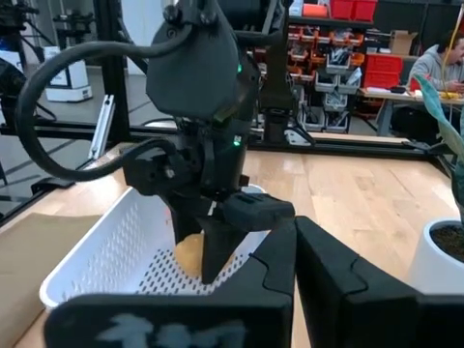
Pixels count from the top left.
Query: Looking across the image horizontally, which side of the container at <120, 261> are the gripper fingers on?
Result: Right.
Query: Quick check: if the gripper pushes 29 centimeters straight ahead, do the fingertips go beyond the container at <120, 261>? Yes or no?
Result: Yes.
